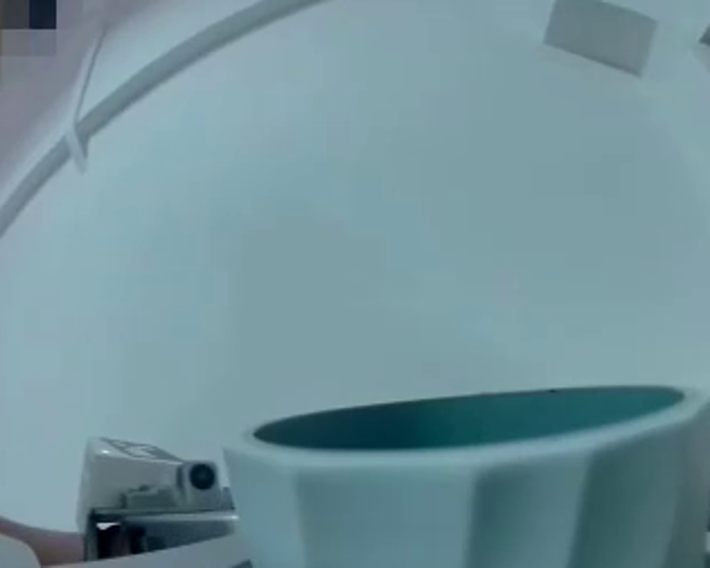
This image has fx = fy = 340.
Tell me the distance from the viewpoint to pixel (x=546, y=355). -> approximately 443 mm
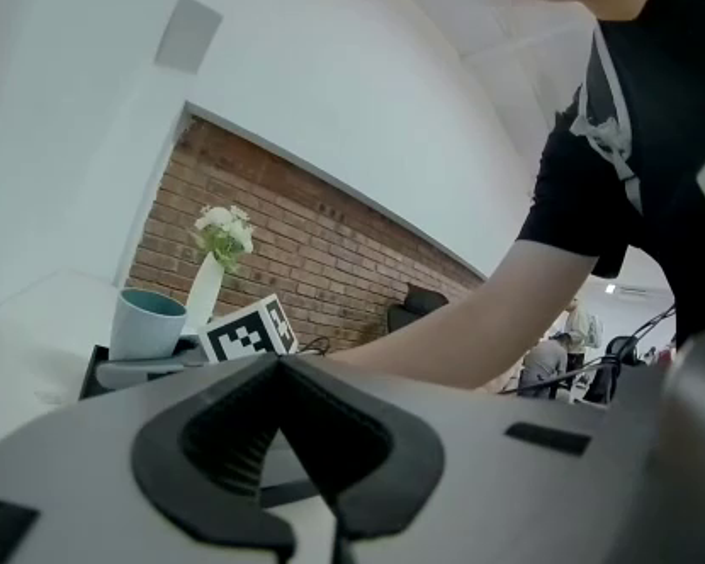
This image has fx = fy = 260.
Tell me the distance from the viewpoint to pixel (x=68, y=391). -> approximately 177 mm
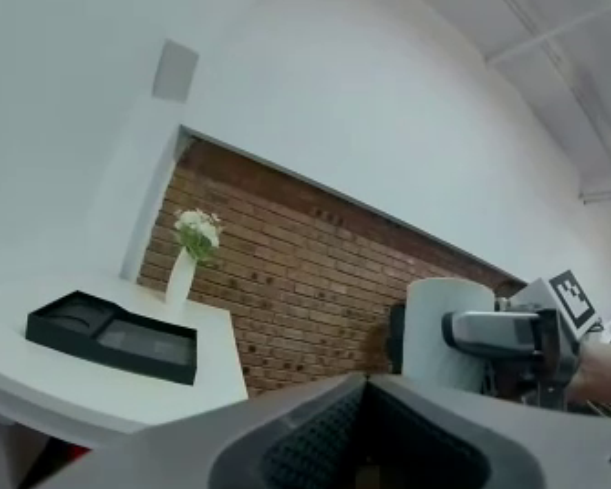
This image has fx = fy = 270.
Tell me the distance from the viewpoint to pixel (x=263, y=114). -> approximately 1173 mm
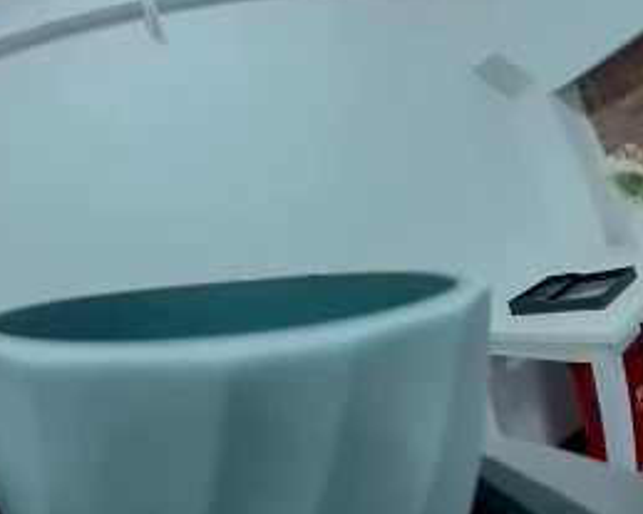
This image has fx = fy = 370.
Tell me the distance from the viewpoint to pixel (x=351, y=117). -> approximately 1225 mm
